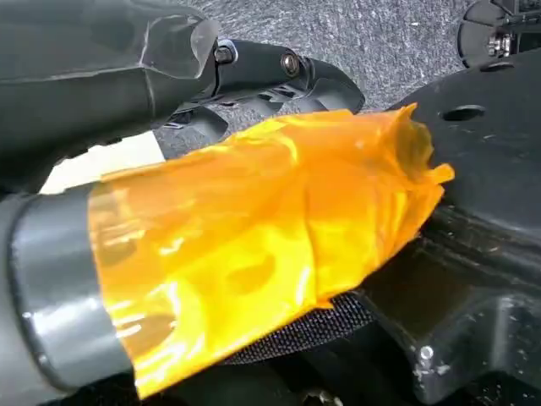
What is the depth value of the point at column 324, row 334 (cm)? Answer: In camera coordinates, the point at column 324, row 334 has a depth of 8 cm.
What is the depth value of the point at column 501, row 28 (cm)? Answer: In camera coordinates, the point at column 501, row 28 has a depth of 51 cm.
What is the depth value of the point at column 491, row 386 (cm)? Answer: In camera coordinates, the point at column 491, row 386 has a depth of 8 cm.
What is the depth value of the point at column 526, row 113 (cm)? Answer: In camera coordinates, the point at column 526, row 113 has a depth of 8 cm.
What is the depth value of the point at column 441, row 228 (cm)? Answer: In camera coordinates, the point at column 441, row 228 has a depth of 7 cm.
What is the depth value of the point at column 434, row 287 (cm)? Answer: In camera coordinates, the point at column 434, row 287 has a depth of 7 cm.
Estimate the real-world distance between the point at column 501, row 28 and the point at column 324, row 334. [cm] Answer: The distance of the point at column 501, row 28 from the point at column 324, row 334 is about 60 cm.
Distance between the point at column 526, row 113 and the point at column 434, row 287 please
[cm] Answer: The distance separating the point at column 526, row 113 and the point at column 434, row 287 is roughly 5 cm.
